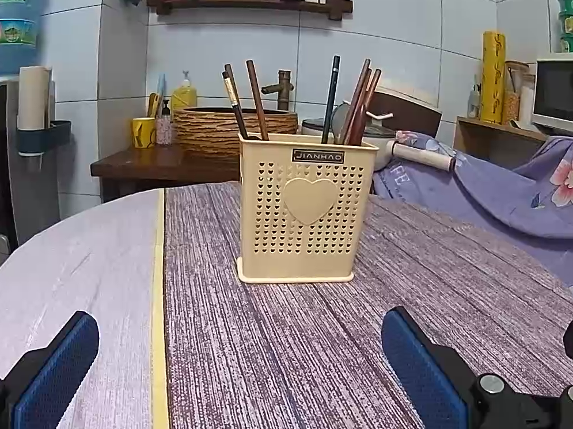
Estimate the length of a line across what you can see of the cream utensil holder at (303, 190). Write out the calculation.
Real span ≈ 13.1 cm
Edge pixels: (241, 207), (364, 211)
Apparent span = √((364 - 241)² + (211 - 207)²) = 123 px
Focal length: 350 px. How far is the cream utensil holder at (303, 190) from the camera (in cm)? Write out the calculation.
Distance from the camera = focal length × real span / apparent span = 350 × 13.1 / 123 = 37.3 cm
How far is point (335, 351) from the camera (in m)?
0.273
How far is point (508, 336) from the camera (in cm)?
26.6
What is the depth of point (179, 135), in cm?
101.3
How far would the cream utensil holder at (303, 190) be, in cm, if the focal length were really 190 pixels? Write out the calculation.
Distance from the camera = focal length × real span / apparent span = 190 × 13.1 / 123 = 20.2 cm
